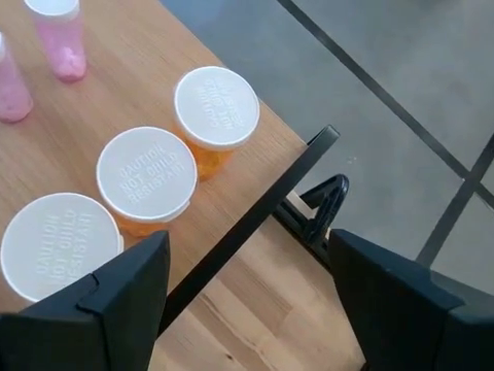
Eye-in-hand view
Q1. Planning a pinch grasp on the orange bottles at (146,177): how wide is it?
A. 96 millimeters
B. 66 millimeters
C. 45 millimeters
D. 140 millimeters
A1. C

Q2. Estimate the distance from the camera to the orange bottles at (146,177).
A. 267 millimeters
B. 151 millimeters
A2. B

